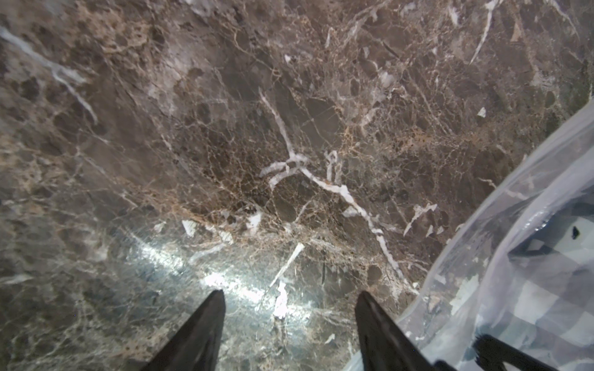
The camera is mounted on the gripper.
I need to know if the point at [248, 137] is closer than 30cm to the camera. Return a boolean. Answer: True
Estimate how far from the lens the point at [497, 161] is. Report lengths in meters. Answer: 0.213
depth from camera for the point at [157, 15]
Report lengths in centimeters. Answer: 11.1
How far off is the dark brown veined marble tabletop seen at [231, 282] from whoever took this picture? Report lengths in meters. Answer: 0.143
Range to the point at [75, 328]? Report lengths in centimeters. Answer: 11.9
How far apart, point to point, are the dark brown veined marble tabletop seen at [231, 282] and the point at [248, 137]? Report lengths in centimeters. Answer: 9.3
